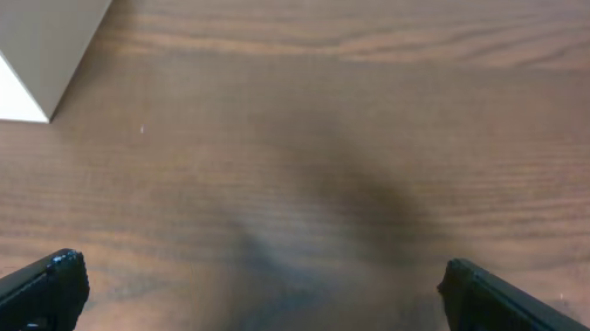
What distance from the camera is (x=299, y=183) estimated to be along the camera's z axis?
24.0 centimetres

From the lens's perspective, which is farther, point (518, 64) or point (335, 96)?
point (518, 64)

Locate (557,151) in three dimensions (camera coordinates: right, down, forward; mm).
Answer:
(177, -10, 272)

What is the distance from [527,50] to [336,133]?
0.631ft

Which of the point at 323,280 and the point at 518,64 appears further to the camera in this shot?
the point at 518,64

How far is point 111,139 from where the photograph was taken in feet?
0.803

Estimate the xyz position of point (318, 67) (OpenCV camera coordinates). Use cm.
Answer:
(1.8, -7.7, 29.8)

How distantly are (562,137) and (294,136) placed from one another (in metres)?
0.187

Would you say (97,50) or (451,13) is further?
(451,13)

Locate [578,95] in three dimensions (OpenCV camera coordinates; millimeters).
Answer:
(214, -54, 304)

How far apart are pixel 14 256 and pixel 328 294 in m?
0.173

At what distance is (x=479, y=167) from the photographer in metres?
0.259

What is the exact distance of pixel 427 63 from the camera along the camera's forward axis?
310 mm

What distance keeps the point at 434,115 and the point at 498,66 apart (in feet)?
0.276

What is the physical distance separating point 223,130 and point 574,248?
22.2cm

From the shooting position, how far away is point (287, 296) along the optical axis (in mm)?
203

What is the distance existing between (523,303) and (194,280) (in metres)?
0.163

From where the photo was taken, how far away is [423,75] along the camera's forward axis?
0.302 metres

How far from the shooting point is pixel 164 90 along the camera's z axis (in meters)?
0.272

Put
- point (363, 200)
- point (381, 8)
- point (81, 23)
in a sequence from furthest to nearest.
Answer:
point (381, 8) → point (81, 23) → point (363, 200)

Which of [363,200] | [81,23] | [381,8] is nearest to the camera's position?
[363,200]

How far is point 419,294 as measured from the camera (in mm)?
210

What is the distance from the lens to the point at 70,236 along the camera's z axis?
207 millimetres
